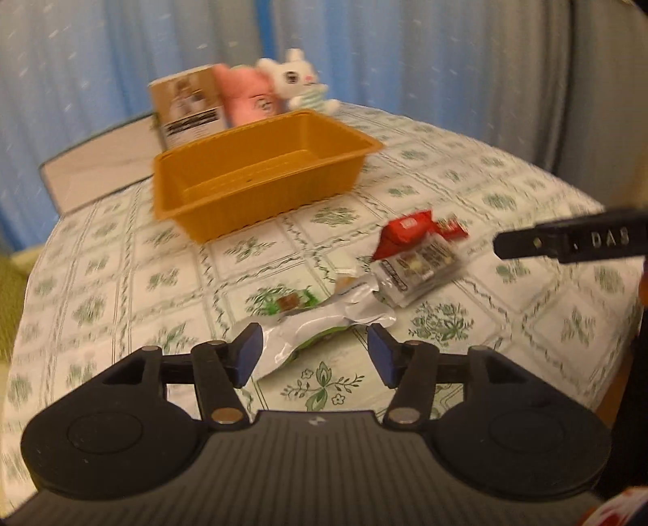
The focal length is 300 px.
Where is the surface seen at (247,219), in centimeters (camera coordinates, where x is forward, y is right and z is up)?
(34.0, -7.8, 4.2)

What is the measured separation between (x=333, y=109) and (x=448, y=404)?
635 mm

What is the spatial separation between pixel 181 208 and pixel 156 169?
0.143 metres

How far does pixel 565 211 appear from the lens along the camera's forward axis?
0.991 ft

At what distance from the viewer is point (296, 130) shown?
477 millimetres

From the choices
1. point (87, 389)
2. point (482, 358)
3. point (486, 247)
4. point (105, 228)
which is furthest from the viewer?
point (105, 228)

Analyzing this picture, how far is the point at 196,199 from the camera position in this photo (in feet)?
1.362

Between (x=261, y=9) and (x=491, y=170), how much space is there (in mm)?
699

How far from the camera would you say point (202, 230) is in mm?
317

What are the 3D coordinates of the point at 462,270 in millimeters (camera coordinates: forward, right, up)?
(254, 134, -14)

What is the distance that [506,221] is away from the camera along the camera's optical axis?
0.302 meters

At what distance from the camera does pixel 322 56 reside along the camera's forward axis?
0.724 meters

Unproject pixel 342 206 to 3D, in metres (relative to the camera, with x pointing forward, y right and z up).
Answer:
(0.359, 0.031, 0.060)

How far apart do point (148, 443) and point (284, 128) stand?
1.609 ft

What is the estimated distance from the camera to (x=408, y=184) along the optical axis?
1.262 ft

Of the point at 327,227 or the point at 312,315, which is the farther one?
the point at 327,227

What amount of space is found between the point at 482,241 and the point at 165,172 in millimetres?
420

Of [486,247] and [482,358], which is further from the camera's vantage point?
[486,247]

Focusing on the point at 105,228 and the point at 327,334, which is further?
the point at 105,228

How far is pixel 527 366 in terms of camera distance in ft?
0.560

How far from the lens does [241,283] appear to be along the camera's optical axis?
277mm

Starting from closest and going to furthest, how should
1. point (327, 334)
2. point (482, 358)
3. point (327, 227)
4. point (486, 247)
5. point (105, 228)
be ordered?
1. point (482, 358)
2. point (327, 334)
3. point (486, 247)
4. point (327, 227)
5. point (105, 228)

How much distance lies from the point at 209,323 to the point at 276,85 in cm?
52.5
